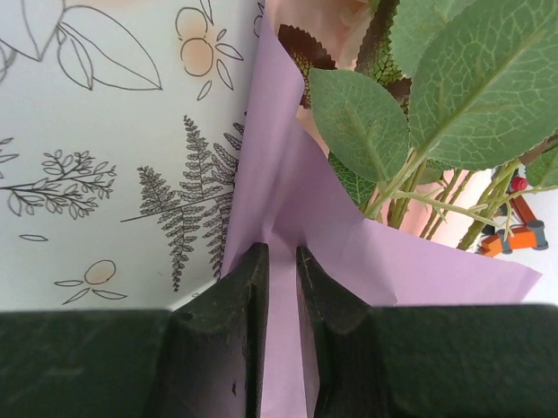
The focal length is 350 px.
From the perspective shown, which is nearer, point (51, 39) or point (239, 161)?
point (51, 39)

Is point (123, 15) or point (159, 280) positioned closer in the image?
point (123, 15)

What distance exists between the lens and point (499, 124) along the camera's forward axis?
0.337 feet

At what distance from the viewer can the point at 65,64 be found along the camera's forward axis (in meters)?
0.074

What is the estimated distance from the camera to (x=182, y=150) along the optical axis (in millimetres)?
103

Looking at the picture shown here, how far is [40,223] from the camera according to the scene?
0.083m

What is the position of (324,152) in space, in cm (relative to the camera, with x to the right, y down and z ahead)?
(1.8, -2.2, 13.8)

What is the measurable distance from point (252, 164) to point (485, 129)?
7.4 cm

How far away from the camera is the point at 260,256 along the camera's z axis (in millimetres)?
126

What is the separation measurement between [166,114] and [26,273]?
53mm

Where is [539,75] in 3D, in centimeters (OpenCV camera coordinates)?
(6.9, -3.5, 9.2)

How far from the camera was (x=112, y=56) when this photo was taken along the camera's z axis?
0.080 m

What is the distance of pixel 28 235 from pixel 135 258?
30mm

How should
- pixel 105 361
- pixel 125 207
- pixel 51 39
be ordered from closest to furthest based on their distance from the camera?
1. pixel 105 361
2. pixel 51 39
3. pixel 125 207

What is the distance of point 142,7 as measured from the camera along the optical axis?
3.17 inches

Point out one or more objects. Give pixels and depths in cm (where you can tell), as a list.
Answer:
- paper (282, 189): 13.7 cm
- flowers (460, 72)

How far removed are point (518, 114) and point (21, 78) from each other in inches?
4.87

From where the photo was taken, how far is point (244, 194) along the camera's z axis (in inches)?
4.93
